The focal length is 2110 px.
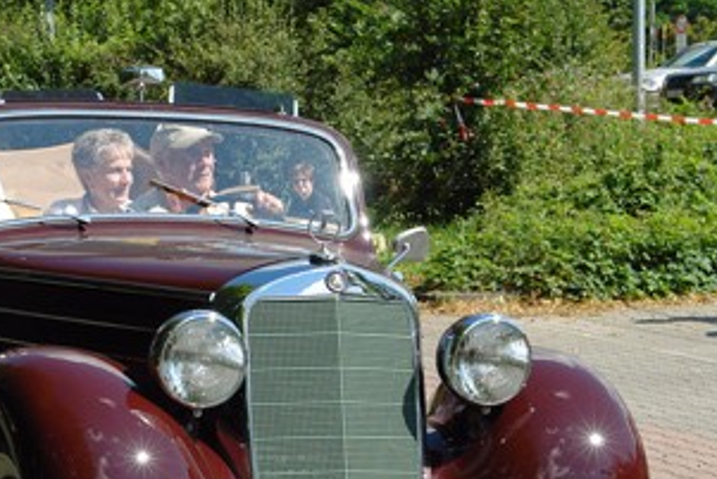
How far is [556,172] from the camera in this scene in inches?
739

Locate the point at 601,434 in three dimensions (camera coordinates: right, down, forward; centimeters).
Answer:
(64, 51, 556)

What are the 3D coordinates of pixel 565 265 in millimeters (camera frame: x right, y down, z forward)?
(1513, 192, 15483)

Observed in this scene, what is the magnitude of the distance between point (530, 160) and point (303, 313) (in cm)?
1344

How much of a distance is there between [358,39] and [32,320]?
47.8 feet

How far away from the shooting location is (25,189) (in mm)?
6586

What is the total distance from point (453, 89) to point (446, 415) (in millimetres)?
13400

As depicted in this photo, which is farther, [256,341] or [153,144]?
[153,144]

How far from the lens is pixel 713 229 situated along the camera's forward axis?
16148 mm

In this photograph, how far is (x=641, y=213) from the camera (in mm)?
17145

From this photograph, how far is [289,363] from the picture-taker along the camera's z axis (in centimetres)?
533

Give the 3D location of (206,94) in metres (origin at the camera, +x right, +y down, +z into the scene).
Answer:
(-0.50, -0.48, 7.00)

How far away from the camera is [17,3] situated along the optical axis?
102 ft

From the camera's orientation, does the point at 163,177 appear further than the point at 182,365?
Yes

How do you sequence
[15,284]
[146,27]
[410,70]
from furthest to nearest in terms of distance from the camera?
[146,27]
[410,70]
[15,284]

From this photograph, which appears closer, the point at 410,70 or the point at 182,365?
the point at 182,365

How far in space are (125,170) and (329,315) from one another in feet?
4.74

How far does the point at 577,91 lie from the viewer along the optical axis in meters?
20.1

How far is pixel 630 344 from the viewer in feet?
44.0

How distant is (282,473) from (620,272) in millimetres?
10499

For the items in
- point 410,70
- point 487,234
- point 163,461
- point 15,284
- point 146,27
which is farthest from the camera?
point 146,27

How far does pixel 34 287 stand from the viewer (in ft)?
19.6

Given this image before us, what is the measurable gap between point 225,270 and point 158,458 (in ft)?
2.15
